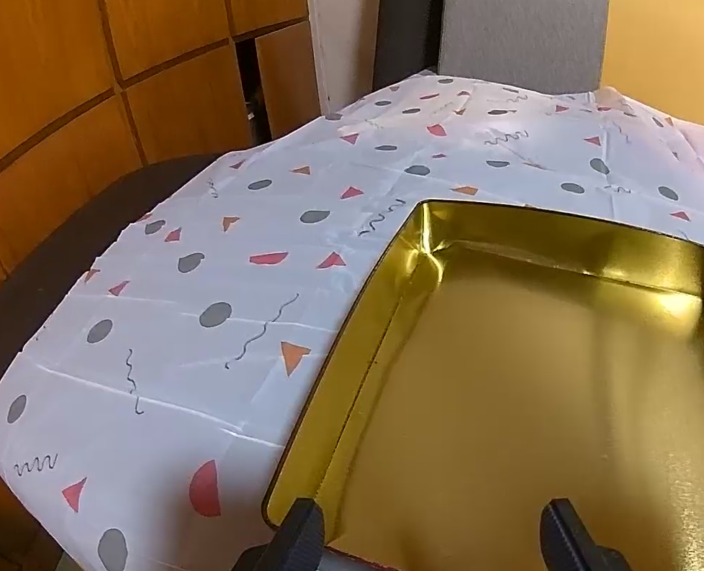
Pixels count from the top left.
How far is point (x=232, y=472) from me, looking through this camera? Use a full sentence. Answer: Along the camera's viewing axis, point (x=232, y=472) is 240 millimetres out.
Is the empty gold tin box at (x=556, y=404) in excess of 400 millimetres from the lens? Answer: no
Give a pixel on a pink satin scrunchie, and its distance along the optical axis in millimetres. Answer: I can't spot any pink satin scrunchie.
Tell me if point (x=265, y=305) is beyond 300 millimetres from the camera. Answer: yes
